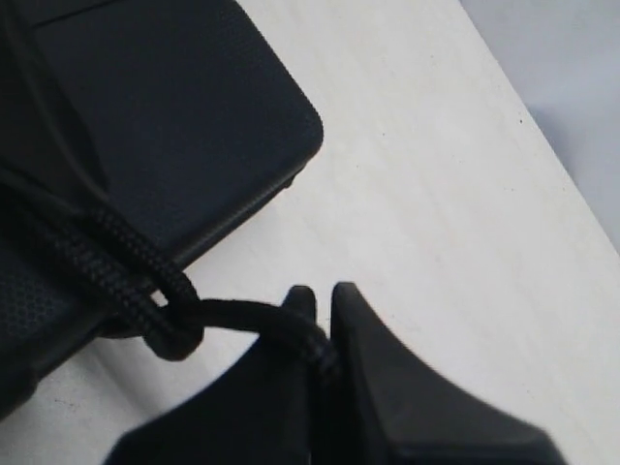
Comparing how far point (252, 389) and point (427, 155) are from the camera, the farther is point (427, 155).
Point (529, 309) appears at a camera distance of 12.7 inches.
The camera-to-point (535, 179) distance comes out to 15.0 inches.
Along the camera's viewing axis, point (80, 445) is 6.4 inches out.
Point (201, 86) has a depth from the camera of 6.3 inches.
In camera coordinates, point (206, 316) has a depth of 4.5 inches.
